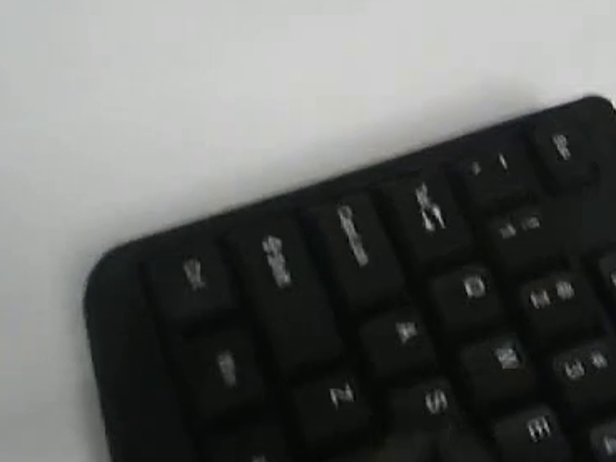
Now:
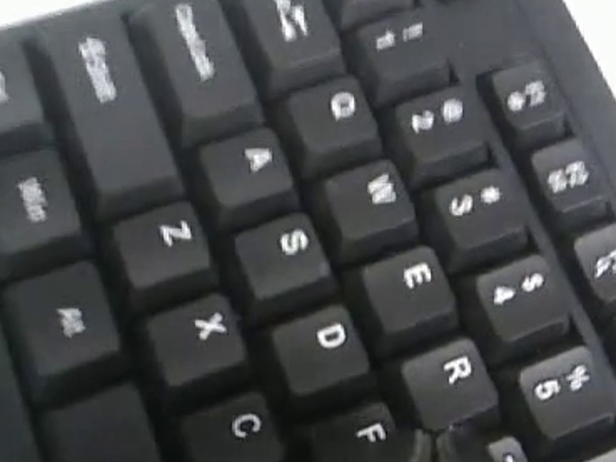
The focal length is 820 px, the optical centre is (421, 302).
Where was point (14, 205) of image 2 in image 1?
[213, 376]
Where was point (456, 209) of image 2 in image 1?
[570, 373]
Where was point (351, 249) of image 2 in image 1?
[482, 407]
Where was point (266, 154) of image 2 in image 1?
[412, 328]
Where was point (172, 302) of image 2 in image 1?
[339, 452]
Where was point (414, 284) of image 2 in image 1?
[538, 439]
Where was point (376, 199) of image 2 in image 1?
[504, 366]
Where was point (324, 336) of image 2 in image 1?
out of view
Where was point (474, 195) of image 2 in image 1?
[585, 361]
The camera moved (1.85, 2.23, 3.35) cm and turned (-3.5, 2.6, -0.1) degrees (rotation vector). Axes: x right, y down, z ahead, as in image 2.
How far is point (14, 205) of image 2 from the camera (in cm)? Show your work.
In image 1: (213, 376)
Lens distortion: small
Without the rotation = (213, 376) rotated by (3.5, -2.6, 0.1) degrees = (174, 326)
Parallax in x = 174 - 14 = 160 px
Pixels from centre = 174 - 421 = -247 px
Depth = (focal length * move right - pixels from centre * move ahead) / parallax = (820 * 1.85 - (-247) * 3.35) / 160 = (1517 - (-827.45)) / 160 = 2344.45 / 160 = 14.7 cm
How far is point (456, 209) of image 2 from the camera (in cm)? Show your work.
In image 1: (570, 373)
Lens distortion: small
Without the rotation = (570, 373) rotated by (3.5, -2.6, 0.1) degrees = (531, 323)
Parallax in y = 323 - 209 = 114 px
Pixels from centre = 323 - 302 = 21 px
Depth = (focal length * move down - pixels from centre * move ahead) / parallax = (820 * 2.23 - 21 * 3.35) / 114 = (1828.6 - 70.35) / 114 = 1758.25 / 114 = 15.4 cm
